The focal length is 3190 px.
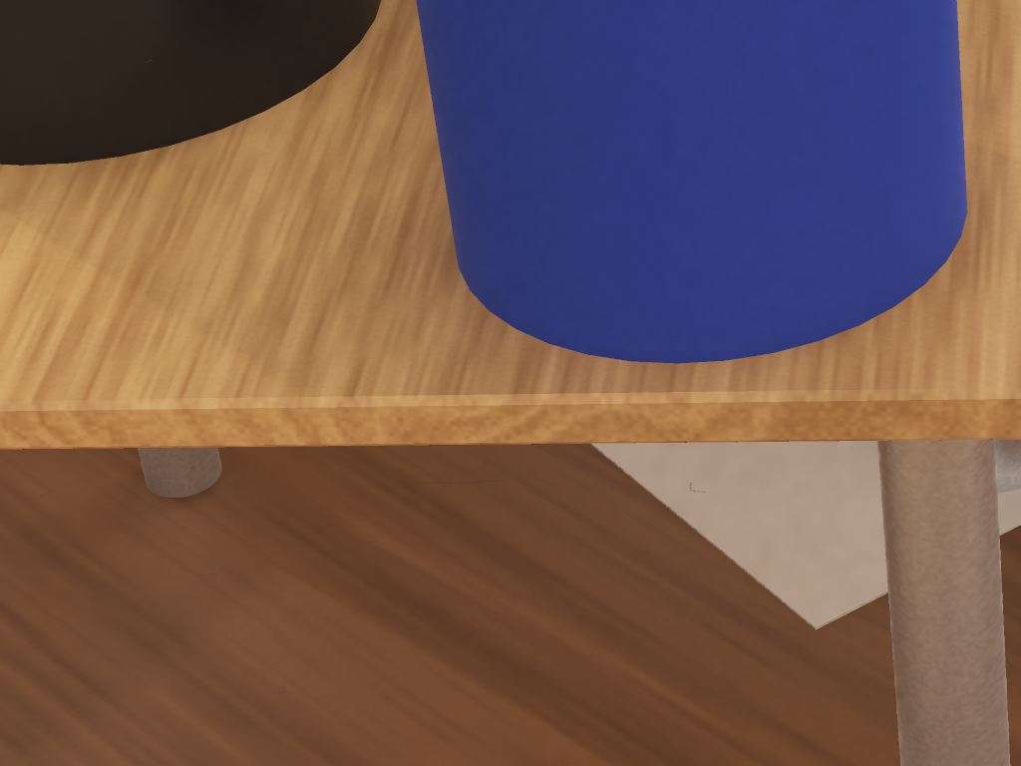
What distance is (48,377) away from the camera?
0.43 metres

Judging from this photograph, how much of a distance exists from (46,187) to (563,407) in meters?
0.10

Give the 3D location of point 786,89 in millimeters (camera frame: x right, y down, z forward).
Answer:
(34, -36, 391)

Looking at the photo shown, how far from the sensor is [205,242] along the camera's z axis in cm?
45.1

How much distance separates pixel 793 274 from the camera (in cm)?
40.6

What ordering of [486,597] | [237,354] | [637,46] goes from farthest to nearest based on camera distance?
[486,597] > [237,354] > [637,46]

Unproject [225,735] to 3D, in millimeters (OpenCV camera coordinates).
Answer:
(-51, 64, 576)

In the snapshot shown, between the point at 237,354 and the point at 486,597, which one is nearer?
the point at 237,354

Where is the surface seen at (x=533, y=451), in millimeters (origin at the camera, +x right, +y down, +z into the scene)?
(5, 14, 637)

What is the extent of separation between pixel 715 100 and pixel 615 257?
2.7 centimetres

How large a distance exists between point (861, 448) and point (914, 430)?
220 millimetres

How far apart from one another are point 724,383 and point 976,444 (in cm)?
3.7

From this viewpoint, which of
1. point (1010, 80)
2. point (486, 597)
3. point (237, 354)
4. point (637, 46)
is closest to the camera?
point (637, 46)

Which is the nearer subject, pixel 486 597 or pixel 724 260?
pixel 724 260

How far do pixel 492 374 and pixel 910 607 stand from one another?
69mm

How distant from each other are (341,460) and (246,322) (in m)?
0.21

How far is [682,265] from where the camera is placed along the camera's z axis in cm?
40.4

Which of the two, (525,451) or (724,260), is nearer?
(724,260)

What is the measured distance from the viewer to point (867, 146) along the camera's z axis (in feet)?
1.32

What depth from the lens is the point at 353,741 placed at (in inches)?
22.47

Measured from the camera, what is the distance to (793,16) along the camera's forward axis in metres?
0.39

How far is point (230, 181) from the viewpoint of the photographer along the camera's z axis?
1.525ft

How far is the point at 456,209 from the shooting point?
1.399 ft
